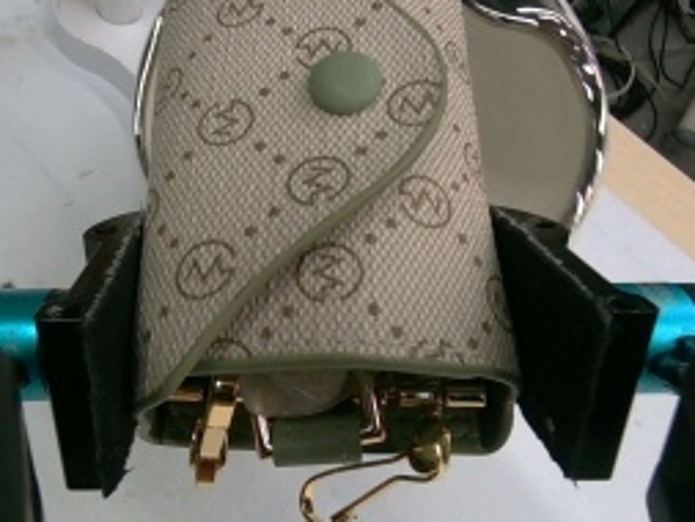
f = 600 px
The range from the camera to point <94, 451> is 0.076 meters.
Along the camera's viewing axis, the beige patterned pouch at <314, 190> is 0.090 meters out.
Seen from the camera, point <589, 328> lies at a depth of 0.082 meters.
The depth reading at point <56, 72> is 0.253 meters.
